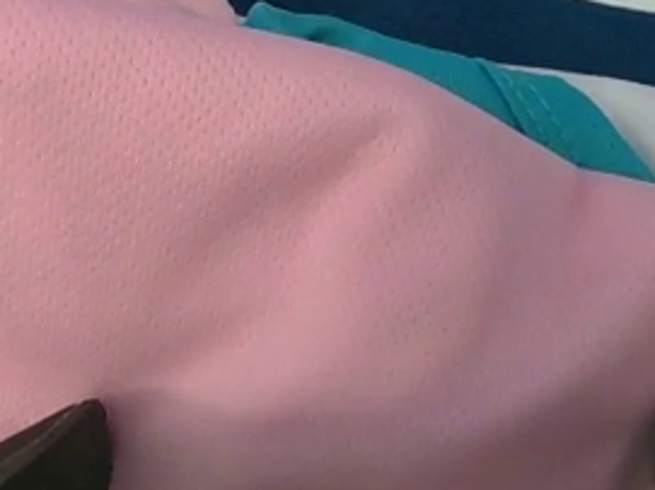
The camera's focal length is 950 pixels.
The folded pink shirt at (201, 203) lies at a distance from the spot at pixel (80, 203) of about 17 millimeters.
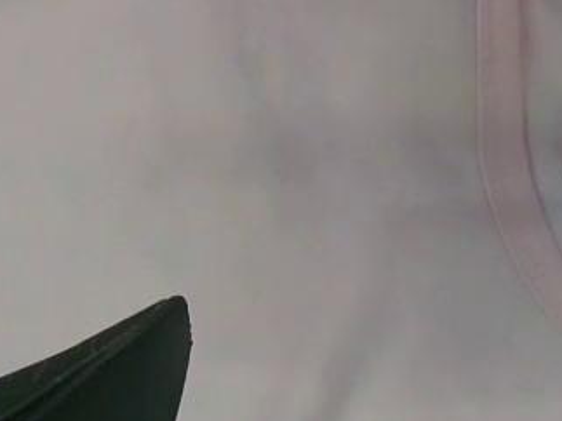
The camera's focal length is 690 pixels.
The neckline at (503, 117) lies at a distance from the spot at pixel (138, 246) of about 132 millimeters.
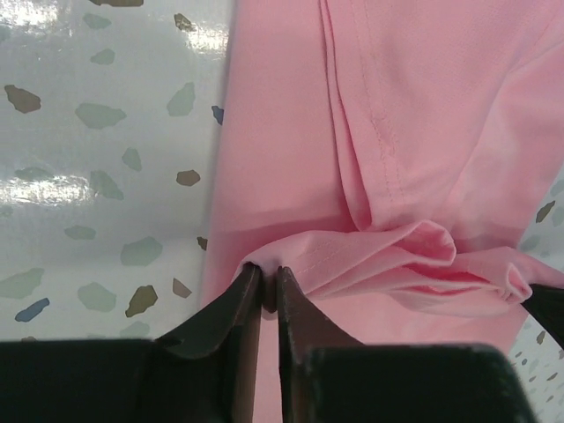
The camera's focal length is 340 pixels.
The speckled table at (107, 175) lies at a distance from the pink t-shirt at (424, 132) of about 147 millimeters.
